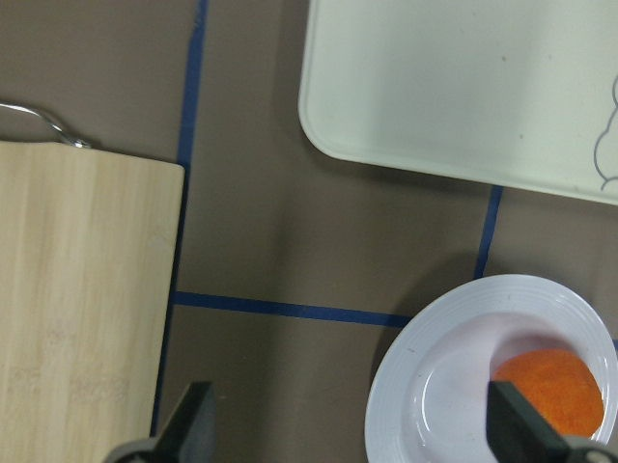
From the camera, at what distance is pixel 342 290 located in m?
0.34

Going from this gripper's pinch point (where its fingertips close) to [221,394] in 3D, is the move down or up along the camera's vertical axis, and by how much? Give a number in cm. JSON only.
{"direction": "down", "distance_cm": 6.5}

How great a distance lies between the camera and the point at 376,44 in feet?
1.05

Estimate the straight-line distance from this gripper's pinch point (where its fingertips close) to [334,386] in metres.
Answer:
0.21

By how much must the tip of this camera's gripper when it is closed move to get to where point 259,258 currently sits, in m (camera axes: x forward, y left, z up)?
(0.169, 0.051, 0.039)

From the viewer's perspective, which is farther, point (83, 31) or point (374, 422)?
point (374, 422)

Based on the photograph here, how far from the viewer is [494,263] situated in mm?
368

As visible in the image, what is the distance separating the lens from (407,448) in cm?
35.1

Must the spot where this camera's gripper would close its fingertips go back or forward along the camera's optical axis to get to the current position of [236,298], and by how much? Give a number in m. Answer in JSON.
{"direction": "forward", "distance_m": 0.169}

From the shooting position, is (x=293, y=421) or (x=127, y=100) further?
(x=293, y=421)

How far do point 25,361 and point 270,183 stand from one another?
8.05 inches

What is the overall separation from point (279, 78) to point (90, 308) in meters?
0.20

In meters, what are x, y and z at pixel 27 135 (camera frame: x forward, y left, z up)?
(0.288, 0.183, 0.063)

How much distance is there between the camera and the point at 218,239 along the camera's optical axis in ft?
1.05

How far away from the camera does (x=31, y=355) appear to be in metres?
0.30

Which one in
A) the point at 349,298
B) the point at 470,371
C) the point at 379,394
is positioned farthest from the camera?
the point at 470,371

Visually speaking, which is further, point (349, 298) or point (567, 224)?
point (567, 224)

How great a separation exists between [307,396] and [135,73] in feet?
0.87

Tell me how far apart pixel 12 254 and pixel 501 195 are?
14.03 inches

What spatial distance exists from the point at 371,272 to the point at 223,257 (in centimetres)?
11.3

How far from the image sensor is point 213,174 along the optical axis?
0.31m

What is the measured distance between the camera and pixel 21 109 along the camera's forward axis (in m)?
0.28

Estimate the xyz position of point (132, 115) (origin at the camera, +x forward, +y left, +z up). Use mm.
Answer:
(299, 119, 79)

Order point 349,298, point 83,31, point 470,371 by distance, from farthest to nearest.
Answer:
1. point 470,371
2. point 349,298
3. point 83,31

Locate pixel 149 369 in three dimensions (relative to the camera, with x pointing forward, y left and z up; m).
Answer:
(0.317, 0.115, -0.097)

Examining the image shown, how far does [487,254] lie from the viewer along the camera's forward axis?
365 millimetres

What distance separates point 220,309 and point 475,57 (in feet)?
0.88
